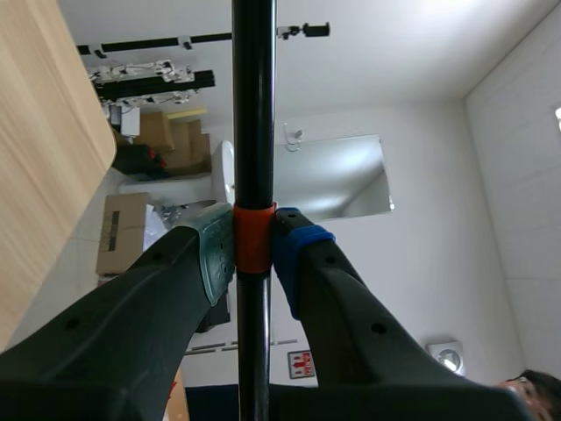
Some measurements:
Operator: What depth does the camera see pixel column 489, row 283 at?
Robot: 2.36m
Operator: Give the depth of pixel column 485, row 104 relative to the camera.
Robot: 2.29m
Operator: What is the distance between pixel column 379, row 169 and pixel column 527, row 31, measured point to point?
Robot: 1.14m
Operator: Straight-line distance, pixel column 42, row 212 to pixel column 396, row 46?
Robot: 1.94m
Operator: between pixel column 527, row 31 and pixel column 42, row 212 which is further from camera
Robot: Pixel column 527, row 31
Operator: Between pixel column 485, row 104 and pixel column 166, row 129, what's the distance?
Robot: 2.10m
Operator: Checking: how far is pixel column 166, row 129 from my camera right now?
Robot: 2.11m
